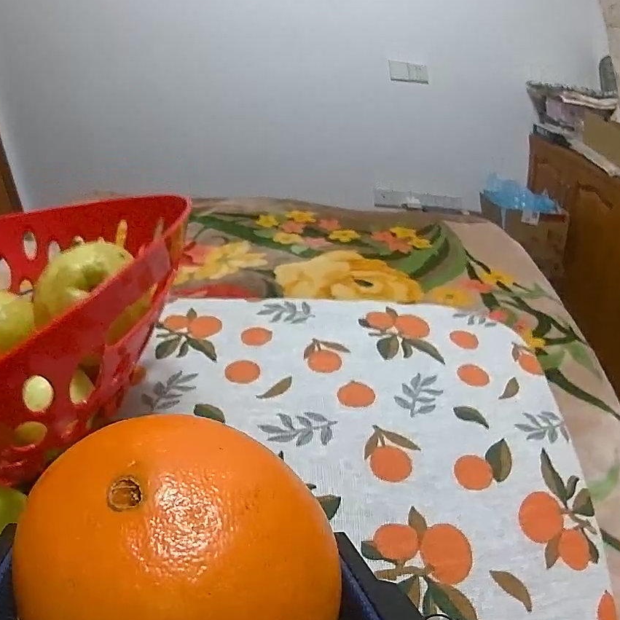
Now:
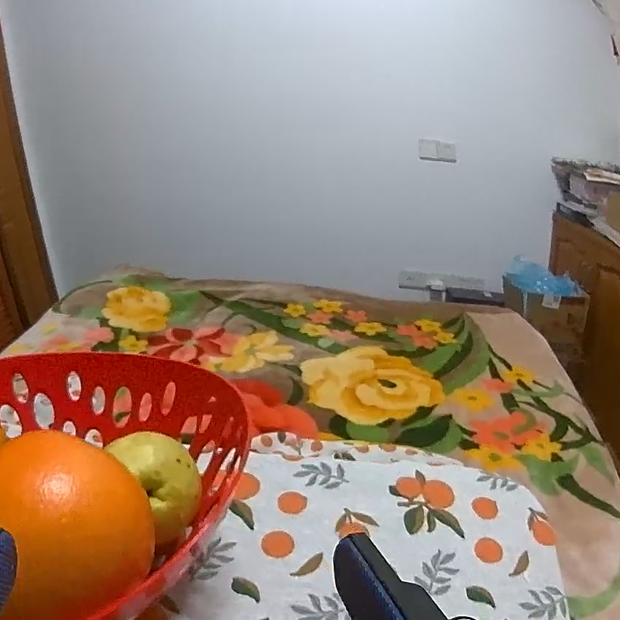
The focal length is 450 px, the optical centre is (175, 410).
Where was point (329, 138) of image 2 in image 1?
[296, 62]
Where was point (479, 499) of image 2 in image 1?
[457, 332]
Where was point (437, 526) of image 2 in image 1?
[414, 353]
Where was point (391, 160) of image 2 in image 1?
[361, 81]
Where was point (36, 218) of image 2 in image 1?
[3, 159]
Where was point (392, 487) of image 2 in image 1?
[362, 320]
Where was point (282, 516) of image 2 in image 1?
[246, 348]
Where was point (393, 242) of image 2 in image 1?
[366, 162]
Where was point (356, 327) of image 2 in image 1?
[330, 234]
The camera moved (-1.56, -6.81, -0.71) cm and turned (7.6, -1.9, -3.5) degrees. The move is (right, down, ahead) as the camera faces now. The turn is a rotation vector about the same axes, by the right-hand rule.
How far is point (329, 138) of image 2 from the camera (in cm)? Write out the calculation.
Same point in image 1: (296, 62)
Lens distortion: too large to triangulate
Depth by eye ≈ 157.4 cm
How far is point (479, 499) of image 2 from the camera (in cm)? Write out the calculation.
Same point in image 1: (457, 332)
Lens distortion: too large to triangulate
Depth by eye ≈ 25.4 cm
